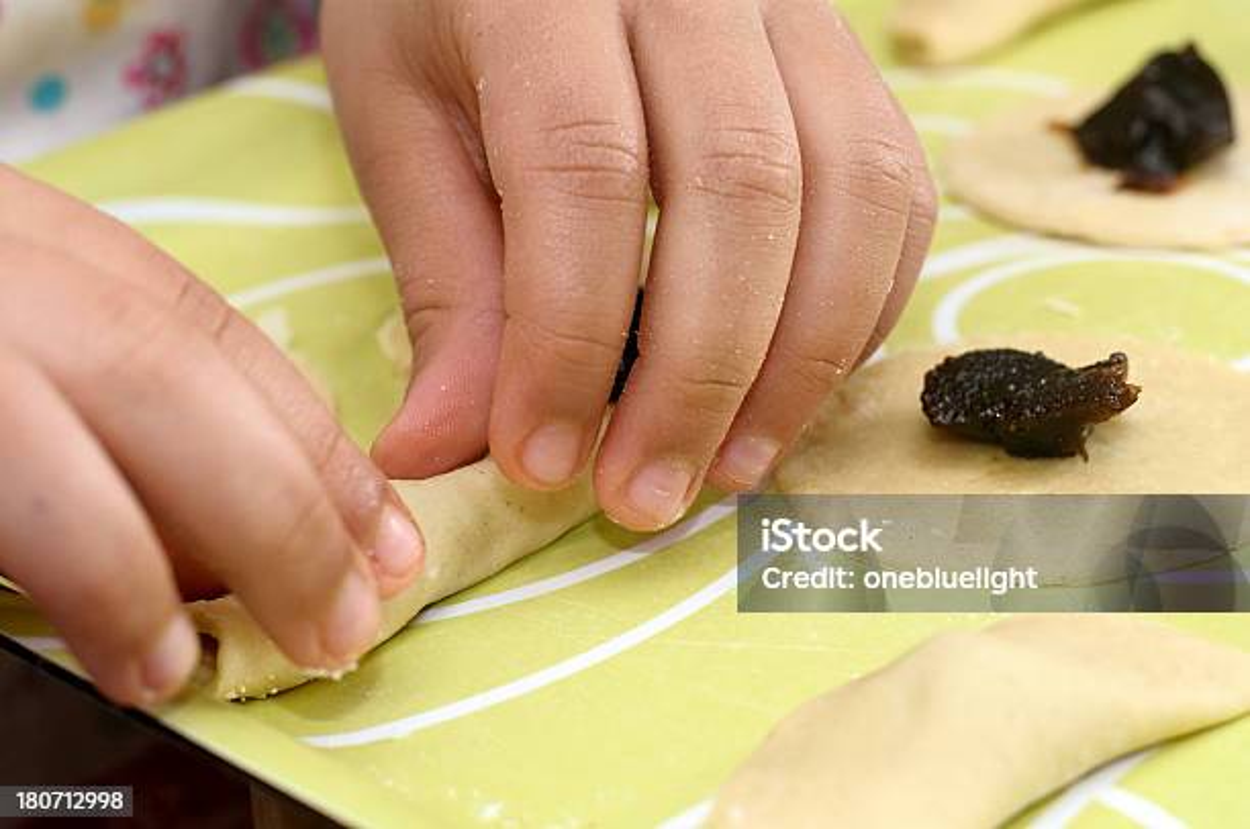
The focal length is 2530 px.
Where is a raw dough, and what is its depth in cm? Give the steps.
Position in the image: (454, 562)
Endpoints: (201, 676), (585, 476)
Span in pixels = sqrt((585 - 201)^2 + (676 - 476)^2) = 433 px
Actual span ≈ 6.1 cm
Distance = focal length * actual span / span in pixels = 2530 * 6.1 / 433 = 35.6 cm
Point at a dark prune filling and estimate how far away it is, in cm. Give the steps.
Position in the image: (1026, 399)
Endpoints: (922, 397), (1134, 401)
Span in pixels = sqrt((1134 - 922)^2 + (401 - 397)^2) = 212 px
Actual span ≈ 3.1 cm
Distance = focal length * actual span / span in pixels = 2530 * 3.1 / 212 = 37.0 cm
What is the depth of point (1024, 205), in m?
0.452
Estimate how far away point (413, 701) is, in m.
0.337
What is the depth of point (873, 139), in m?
0.361
